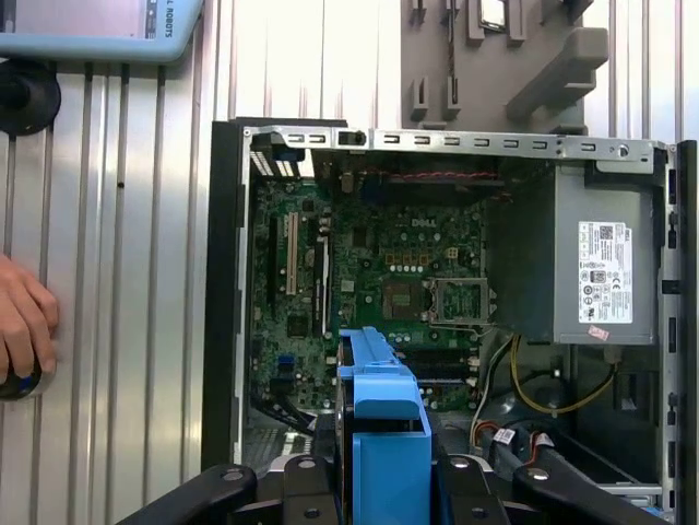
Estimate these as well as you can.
Q: Could you figure out which of the point at 690,432 and the disk seen at 382,427 is farther away?
A: point at 690,432
Q: Do you think the point at 526,123 or the point at 228,365 is closer to the camera?
A: point at 228,365
Q: Depth of the point at 267,132 from the viewer? Measure in cm. Digits only.
A: 31.1
Q: I'm checking: the point at 520,175 further than 90 centimetres from the camera?
A: No
Q: How far is the point at 228,178 from me, looking through this camera? Measure in cm. Digits only.
A: 30.6
Q: Taking depth into account, what's the distance between the point at 228,178 and the disk seen at 382,427? Measure in cm. Digits only.
A: 23.1
Q: The point at 180,126 is how far from the camera? Measure in cm. Digits only.
A: 48.2
